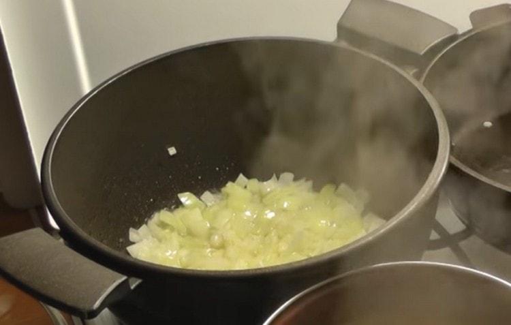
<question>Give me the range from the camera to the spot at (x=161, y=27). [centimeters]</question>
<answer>Approximately 94.5 cm.</answer>
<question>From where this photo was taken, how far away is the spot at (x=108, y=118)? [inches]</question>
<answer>About 34.5 in.</answer>
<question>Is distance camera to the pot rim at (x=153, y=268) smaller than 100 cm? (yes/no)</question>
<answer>Yes</answer>
